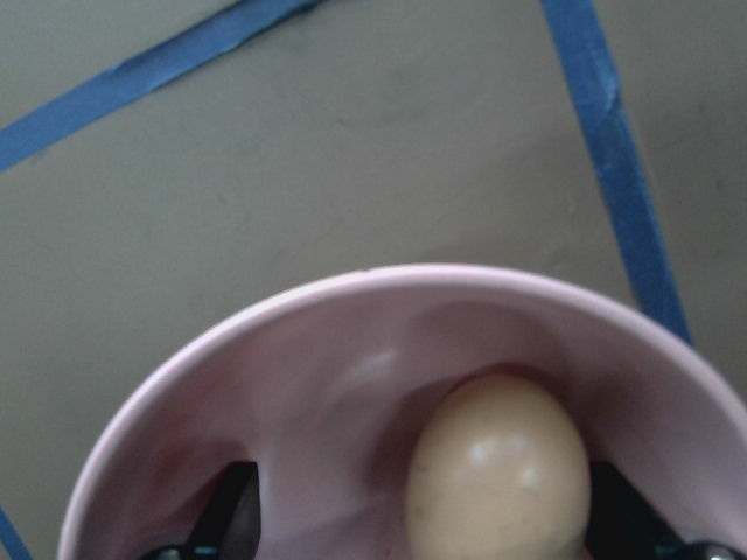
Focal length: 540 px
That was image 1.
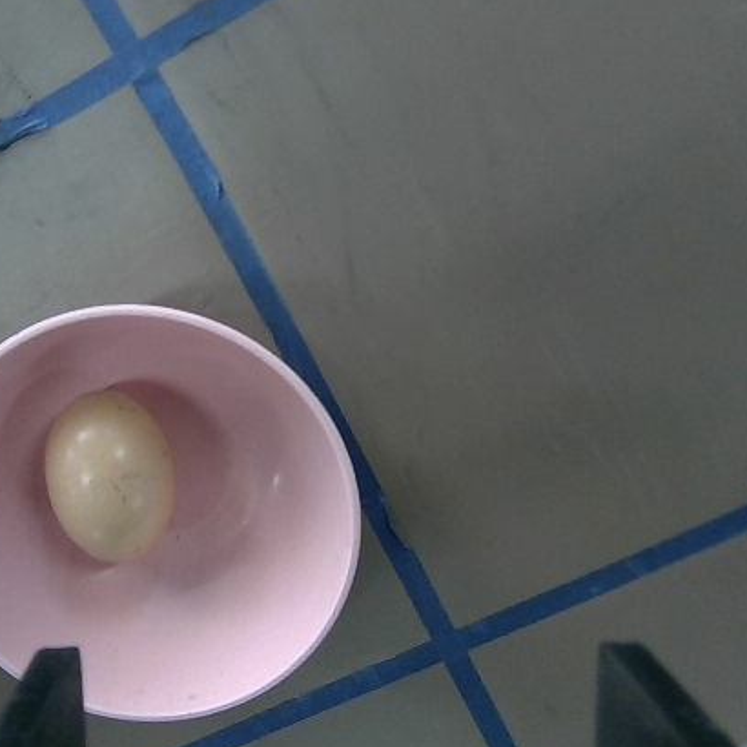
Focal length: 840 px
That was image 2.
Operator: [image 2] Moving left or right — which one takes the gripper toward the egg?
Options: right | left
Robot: left
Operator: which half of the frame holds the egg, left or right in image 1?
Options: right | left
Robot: right
